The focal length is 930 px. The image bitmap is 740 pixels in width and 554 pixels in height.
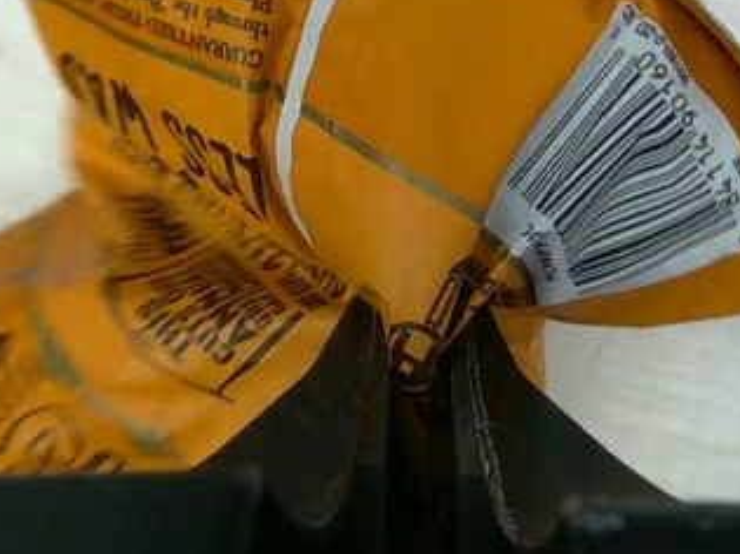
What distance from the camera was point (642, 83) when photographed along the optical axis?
110 millimetres

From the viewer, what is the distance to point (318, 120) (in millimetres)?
120

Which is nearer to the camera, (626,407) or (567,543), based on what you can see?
(567,543)

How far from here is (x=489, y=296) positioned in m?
0.12

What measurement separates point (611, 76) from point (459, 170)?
2.2 centimetres

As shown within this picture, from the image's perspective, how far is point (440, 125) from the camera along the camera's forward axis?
0.12 m

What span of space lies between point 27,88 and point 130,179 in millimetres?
65

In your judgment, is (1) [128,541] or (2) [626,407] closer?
(1) [128,541]

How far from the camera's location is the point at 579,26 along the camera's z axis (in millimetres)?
110

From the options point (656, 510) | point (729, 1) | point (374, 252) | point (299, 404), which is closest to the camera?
point (656, 510)

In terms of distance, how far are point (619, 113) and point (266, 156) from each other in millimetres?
49

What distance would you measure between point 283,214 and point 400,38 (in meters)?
0.04

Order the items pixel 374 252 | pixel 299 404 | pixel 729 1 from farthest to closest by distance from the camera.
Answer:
pixel 729 1
pixel 374 252
pixel 299 404

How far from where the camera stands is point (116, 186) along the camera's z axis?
0.598ft

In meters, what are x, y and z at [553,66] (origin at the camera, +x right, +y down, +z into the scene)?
(0.023, -0.026, 0.111)

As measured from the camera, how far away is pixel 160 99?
13.4 centimetres

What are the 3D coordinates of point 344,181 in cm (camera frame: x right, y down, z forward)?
(-0.3, -1.3, 12.1)

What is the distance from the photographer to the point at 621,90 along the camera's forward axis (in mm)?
110

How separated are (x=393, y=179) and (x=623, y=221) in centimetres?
3.0

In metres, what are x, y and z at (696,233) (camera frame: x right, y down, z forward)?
(0.042, -0.006, 0.116)

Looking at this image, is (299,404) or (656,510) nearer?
(656,510)

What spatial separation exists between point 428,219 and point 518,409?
3.2 cm

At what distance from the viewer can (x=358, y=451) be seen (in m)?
0.09
